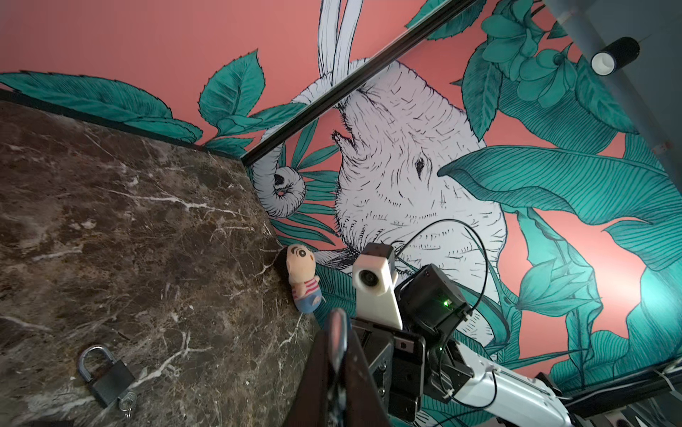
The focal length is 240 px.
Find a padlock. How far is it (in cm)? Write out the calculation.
Location: (110, 386)
Opposite edges: (84, 350), (120, 394)
Span in pixels = √((120 − 84)² + (394 − 350)²) = 57 px
Physical span ≈ 6.0 cm
Distance = focal length × physical span / span in pixels = 240 × 6.0 / 57 = 25.3 cm
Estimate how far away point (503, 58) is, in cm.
65.2
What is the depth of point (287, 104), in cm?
70.7
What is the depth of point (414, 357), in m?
0.238
